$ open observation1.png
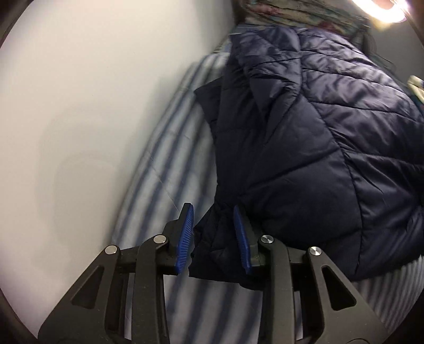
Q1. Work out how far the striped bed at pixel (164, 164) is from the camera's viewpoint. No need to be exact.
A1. 7 inches or so.

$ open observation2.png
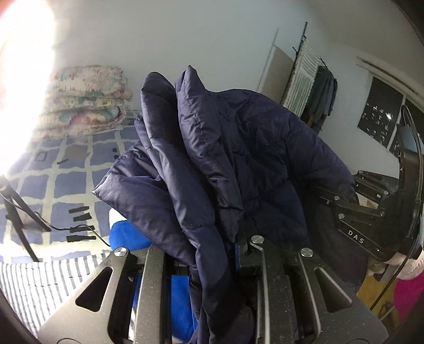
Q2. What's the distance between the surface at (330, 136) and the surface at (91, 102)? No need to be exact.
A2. 125 inches

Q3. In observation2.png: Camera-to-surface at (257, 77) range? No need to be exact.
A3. The depth is 66 inches.

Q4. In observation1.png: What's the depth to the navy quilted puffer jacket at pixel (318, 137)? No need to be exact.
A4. It's about 3 inches away.

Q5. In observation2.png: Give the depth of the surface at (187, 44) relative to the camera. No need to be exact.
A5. 42 inches.

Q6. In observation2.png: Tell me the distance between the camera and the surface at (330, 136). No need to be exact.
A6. The camera is 91 inches from the surface at (330, 136).

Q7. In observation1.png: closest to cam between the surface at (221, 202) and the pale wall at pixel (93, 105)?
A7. The nearer one is the surface at (221, 202).

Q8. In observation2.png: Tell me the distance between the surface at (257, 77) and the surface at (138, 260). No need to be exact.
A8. I'd say 80 inches.

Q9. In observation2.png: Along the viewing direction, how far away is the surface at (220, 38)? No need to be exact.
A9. Somewhere near 47 inches.

